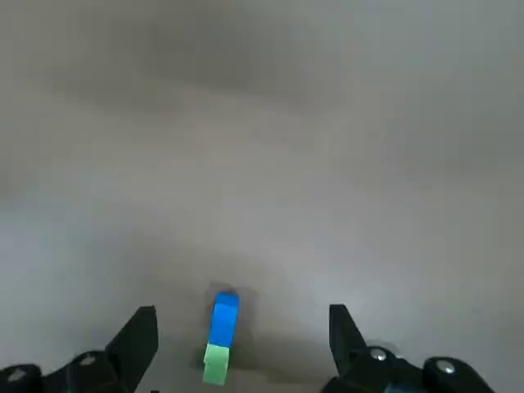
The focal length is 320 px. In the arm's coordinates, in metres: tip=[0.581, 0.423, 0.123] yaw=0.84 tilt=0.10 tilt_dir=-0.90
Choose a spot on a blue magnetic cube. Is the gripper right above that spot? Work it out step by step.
Blue magnetic cube: at (226, 303)
Going straight down, the gripper lands at: (255, 233)
Gap right in the picture ≈ -0.023 m
Gap up in the picture ≈ -0.050 m
Picture right, in the arm's axes = (cos(yaw), sin(yaw)) = (cos(0.84), sin(0.84)) = (0.667, 0.745)
Picture up, in the arm's axes = (-sin(yaw), cos(yaw)) = (-0.745, 0.667)
Move = gap right × picture right + gap up × picture up = -0.023 × (0.667, 0.745) + (-0.050) × (-0.745, 0.667) = (0.022, -0.050) m
Target = tip + move = (0.581, 0.423) + (0.022, -0.050) = (0.603, 0.373) m
Length of the move = √(0.022² + (-0.050)²) = 0.055 m
Lined up (within 0.02 m)? 0.055 ≥ 0.02, so no
